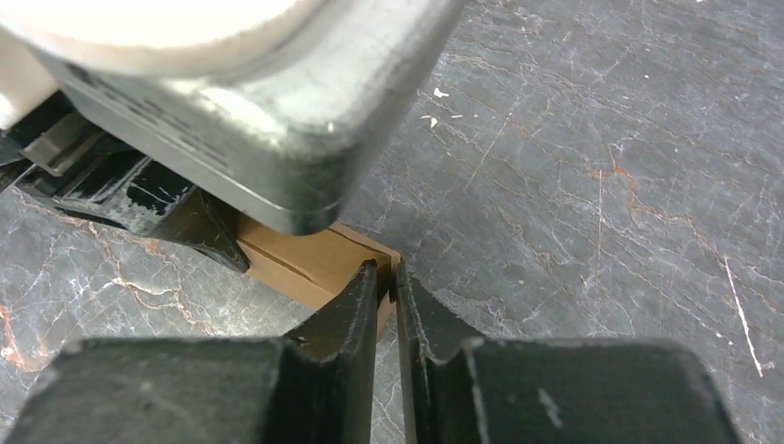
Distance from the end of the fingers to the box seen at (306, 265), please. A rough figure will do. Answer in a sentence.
The separation between the fingertips and the box measures 3 centimeters.
